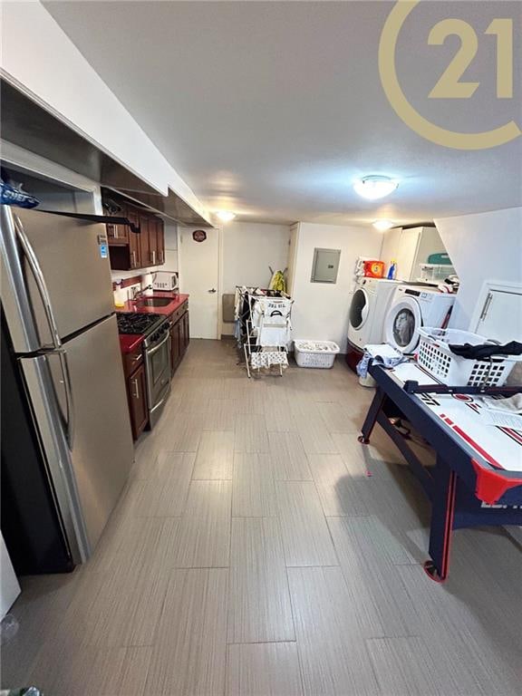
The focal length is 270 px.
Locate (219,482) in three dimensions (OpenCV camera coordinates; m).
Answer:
(-0.32, 1.03, 2.07)

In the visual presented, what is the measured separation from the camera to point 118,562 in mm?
1506

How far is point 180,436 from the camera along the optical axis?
2.56 meters

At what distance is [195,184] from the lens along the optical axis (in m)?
2.54

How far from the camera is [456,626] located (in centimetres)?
131

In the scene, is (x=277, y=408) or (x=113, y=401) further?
(x=277, y=408)

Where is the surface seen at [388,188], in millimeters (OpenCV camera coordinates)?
(911, -1137, 1933)

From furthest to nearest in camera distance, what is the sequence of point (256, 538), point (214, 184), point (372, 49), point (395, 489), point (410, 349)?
point (410, 349), point (214, 184), point (395, 489), point (256, 538), point (372, 49)

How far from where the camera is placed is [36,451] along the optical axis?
1211 millimetres

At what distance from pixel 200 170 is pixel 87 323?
1476 millimetres

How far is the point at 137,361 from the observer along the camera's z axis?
2303 mm

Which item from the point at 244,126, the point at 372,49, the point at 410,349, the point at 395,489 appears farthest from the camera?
the point at 410,349

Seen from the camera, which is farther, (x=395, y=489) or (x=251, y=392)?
(x=251, y=392)

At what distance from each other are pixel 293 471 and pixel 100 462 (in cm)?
140

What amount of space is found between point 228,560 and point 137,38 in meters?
2.28

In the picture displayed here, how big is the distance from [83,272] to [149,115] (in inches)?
32.5

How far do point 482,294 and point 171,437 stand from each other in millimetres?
3302

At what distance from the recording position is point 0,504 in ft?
4.10

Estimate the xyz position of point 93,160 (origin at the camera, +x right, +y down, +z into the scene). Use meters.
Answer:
(-0.87, -0.97, 1.40)

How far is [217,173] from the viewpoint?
6.98ft

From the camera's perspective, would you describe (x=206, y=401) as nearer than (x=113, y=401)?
No

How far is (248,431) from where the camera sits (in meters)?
2.69

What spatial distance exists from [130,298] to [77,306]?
249cm
